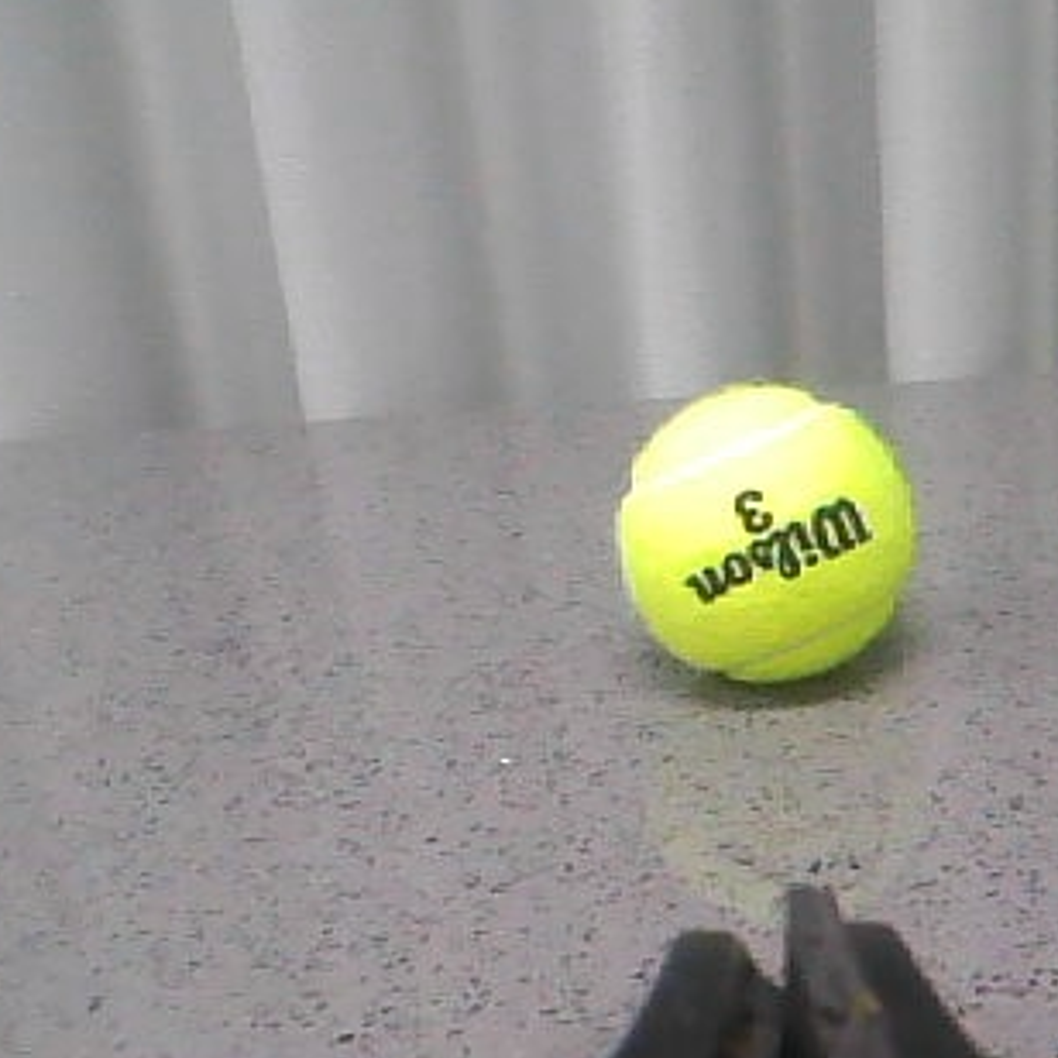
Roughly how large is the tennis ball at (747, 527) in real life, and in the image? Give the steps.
Physical size ~ 6.4 cm
Opposite edges: (629, 488), (906, 581)
Size in the image = sqrt((906 - 629)**2 + (581 - 488)**2) = 292 px
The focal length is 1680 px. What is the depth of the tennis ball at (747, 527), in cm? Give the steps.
Distance = focal length * physical size / size in the image = 1680 * 6.4 / 292 = 36.8 cm
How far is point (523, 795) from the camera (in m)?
0.35
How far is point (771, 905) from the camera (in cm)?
29.8
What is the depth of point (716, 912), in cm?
29.8
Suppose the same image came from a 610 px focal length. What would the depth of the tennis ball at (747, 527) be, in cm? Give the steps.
Distance = focal length * physical size / size in the image = 610 * 6.4 / 292 = 13.4 cm
